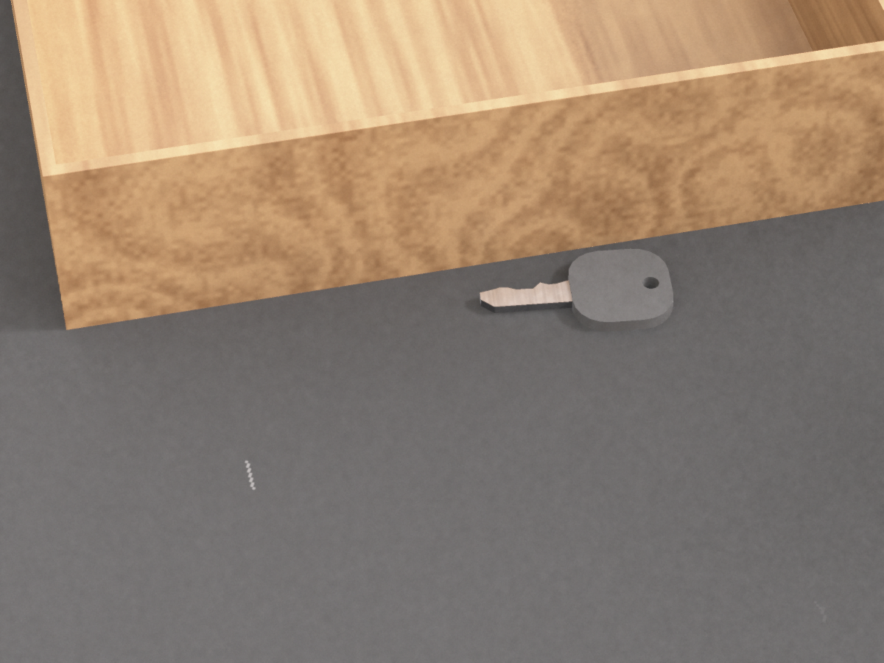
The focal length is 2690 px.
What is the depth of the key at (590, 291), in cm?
64.4
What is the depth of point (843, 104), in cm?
63.8
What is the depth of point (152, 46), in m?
0.703
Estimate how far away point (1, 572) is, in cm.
58.4
